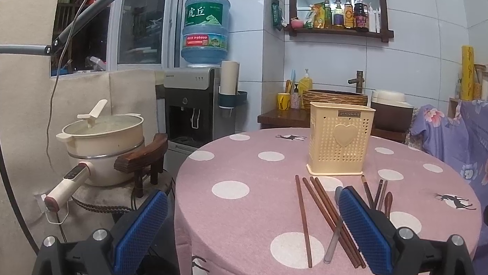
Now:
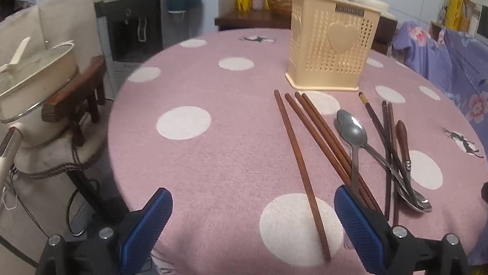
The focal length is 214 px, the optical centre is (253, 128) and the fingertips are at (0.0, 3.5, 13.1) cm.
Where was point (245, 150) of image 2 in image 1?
[269, 209]
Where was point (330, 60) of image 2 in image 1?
[337, 152]
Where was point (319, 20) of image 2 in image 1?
[327, 124]
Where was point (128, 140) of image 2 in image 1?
[191, 195]
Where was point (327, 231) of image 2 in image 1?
[313, 253]
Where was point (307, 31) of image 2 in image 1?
[318, 133]
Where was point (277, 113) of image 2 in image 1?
[295, 190]
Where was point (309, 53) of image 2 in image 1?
[321, 149]
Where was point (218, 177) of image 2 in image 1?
[249, 221]
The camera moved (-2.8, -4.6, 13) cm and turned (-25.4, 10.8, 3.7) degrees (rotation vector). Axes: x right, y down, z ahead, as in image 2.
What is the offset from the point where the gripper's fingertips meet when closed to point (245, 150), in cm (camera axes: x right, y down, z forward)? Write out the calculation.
In image 1: (269, 209)
Lens distortion: too large to triangulate
Estimated depth ~ 22.4 cm
Right of the camera = (x - centre x) * depth / focal length = (245 - 253) * 22.4 / 214 = -0.8 cm
Down from the camera = (y - centre y) * depth / focal length = (150 - 128) * 22.4 / 214 = 2.3 cm
From the fingertips = (right, down, depth) - fingertips = (-0.8, 2.3, 22.4) - (0.0, 3.5, 13.1) = (-0.8, -1.2, 9.3) cm
Between the fingers? no
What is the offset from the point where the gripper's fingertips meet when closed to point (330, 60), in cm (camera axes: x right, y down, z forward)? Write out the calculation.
In image 1: (337, 152)
Lens distortion: small
Corrected for the turn = (337, 152) rotated by (25.4, -10.8, -3.7) degrees = (294, 51)
Disparity in x = 294 - 330 = -36 px
Pixels from centre = 294 - 253 = 41 px
Depth = (focal length * move right - pixels from centre * move ahead) / disparity = (214 * (-2.8) - 41 * 13) / (-36) = (-599.2 - 533) / (-36) = -1132.2 / (-36) = 31.5 cm
Right of the camera ~ 12.4 cm
Down from the camera ~ -10.9 cm
From the fingertips = (right, down, depth) - fingertips = (12.4, -10.9, 31.5) - (0.0, 3.5, 13.1) = (12.4, -14.4, 18.4) cm
Between the fingers? no
